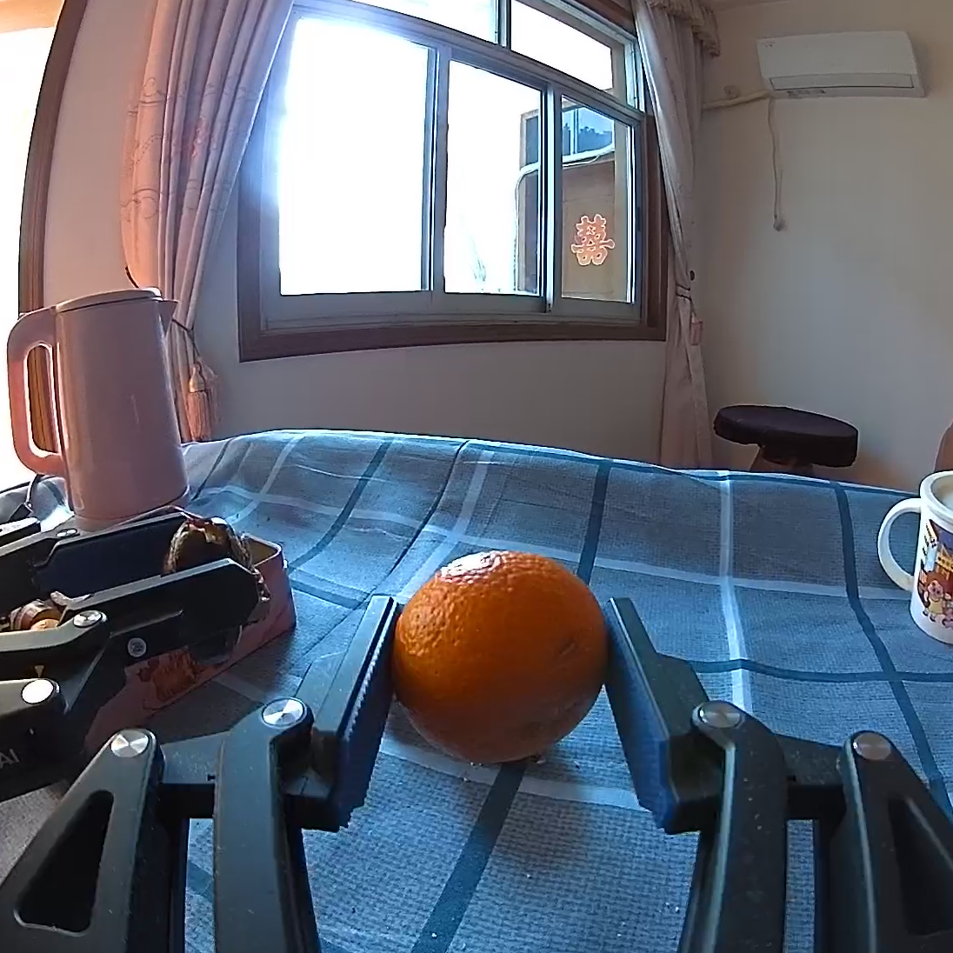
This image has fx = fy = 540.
[request] If this photo were mirrored by mistake, on which side of the pink kettle near column 110, row 420 would the orange near column 502, row 640 appear, left or right?
[reply] left
[request] Between the orange near column 502, row 640 and the pink kettle near column 110, row 420, which would max() with key set to pixel x return, the orange near column 502, row 640 or the pink kettle near column 110, row 420?
[reply] the orange
[request] With image rows numbered from the top starting at zero, is the row number of the pink kettle near column 110, row 420 smaller than that of the orange near column 502, row 640?
[reply] yes
